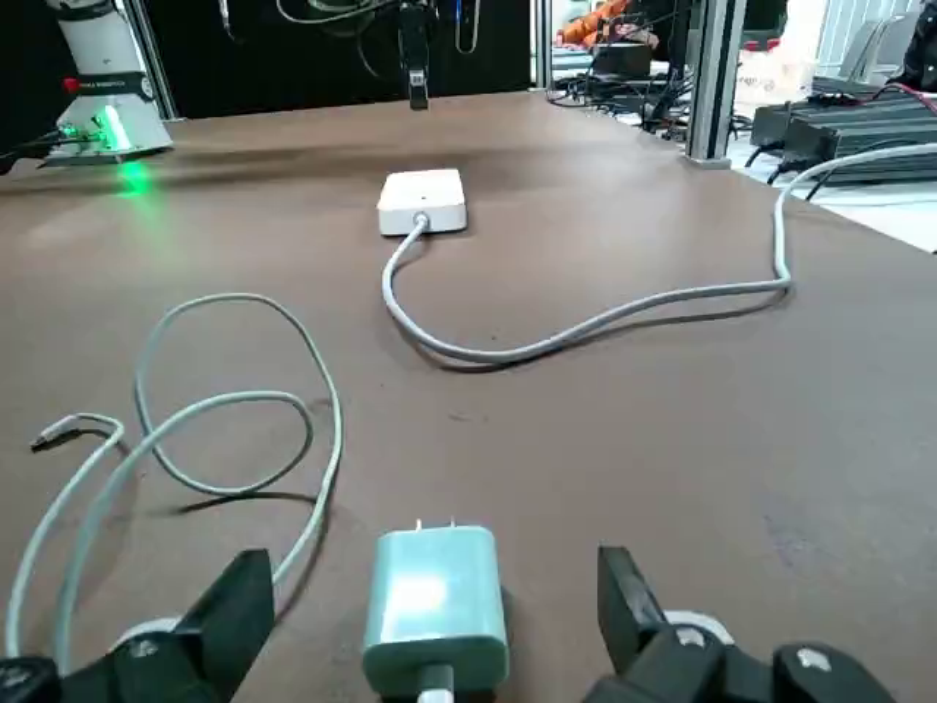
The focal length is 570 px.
To land the fingertips on the charger, translate the gripper 1 millimetre left, 21 millimetres down and 7 millimetres forward.
